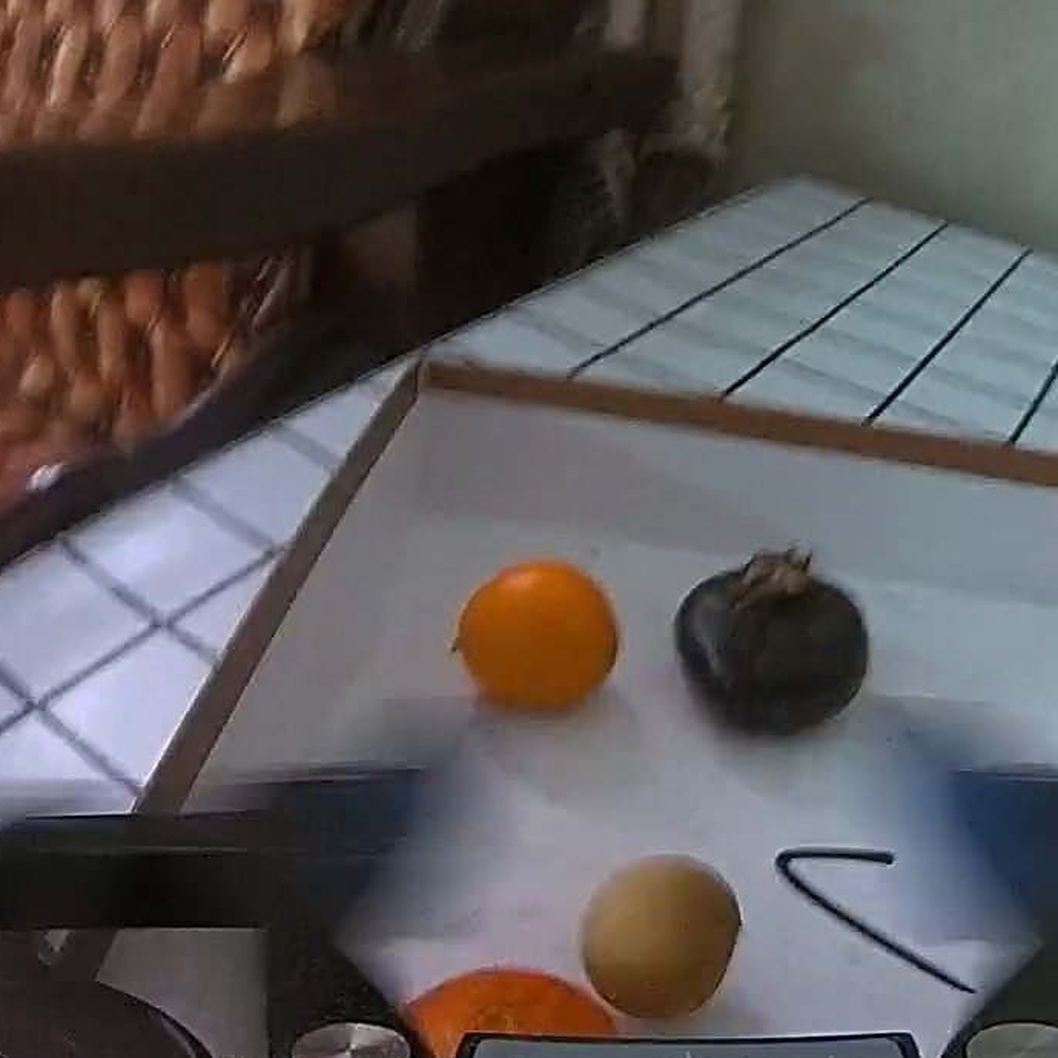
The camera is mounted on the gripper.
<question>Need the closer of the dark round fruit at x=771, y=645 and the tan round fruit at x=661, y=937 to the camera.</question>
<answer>The closer one is the tan round fruit.</answer>
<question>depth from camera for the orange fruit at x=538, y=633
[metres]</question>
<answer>0.234 metres from the camera.</answer>
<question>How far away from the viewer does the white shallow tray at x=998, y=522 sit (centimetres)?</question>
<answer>Roughly 29.3 centimetres from the viewpoint.</answer>
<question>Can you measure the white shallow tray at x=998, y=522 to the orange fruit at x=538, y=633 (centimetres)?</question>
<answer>Roughly 12.8 centimetres in a straight line.</answer>
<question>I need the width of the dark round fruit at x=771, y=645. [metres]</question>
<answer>About 0.040 metres.</answer>
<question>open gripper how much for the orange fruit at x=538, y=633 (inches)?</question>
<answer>My estimate is 1.4 inches.</answer>
